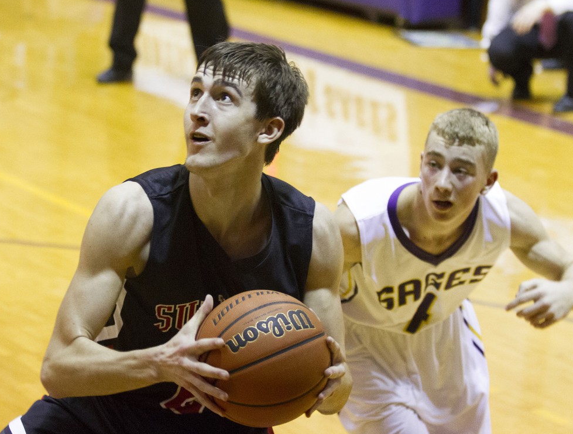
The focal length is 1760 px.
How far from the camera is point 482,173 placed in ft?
19.9

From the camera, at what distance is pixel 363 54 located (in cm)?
1937

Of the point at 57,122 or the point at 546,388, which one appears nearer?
the point at 546,388

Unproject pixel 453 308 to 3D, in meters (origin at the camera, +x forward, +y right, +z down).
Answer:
(6.57, 0.62, 0.34)

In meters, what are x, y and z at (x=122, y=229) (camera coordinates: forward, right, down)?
(4.77, -0.45, 0.03)

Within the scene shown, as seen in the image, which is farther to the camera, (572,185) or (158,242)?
(572,185)

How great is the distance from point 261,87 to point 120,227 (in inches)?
24.8

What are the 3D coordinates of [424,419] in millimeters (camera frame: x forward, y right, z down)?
(6355, 498, 732)

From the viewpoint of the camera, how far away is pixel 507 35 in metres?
16.4

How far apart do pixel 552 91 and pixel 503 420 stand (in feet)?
34.6

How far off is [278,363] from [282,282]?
0.60 m

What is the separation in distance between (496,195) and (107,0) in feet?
54.0

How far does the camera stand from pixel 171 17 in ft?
70.3

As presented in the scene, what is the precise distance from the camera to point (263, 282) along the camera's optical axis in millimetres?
5059

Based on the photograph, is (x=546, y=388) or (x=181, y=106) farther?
(x=181, y=106)

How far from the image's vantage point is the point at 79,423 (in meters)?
5.09

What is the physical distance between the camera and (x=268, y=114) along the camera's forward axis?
16.8ft

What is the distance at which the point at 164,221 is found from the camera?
196 inches

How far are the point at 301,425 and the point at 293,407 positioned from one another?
2855 mm

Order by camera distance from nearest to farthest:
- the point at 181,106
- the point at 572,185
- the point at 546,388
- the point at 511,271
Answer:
the point at 546,388 → the point at 511,271 → the point at 572,185 → the point at 181,106

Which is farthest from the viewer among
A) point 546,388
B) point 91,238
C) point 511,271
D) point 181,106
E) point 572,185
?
point 181,106

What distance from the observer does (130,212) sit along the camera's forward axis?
15.9 feet

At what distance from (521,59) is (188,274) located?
11.8m
